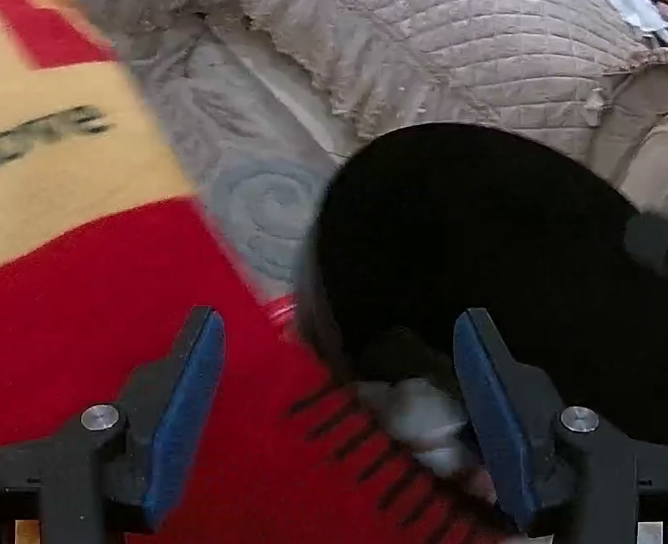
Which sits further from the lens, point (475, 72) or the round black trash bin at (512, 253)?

point (475, 72)

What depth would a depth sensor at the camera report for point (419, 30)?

701 mm

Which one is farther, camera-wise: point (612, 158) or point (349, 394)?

point (612, 158)

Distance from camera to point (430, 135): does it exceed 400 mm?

nope

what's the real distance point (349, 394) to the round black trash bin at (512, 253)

185 mm

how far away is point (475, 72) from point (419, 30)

120 mm

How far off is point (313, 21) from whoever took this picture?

892 mm

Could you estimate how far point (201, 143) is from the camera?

870 mm

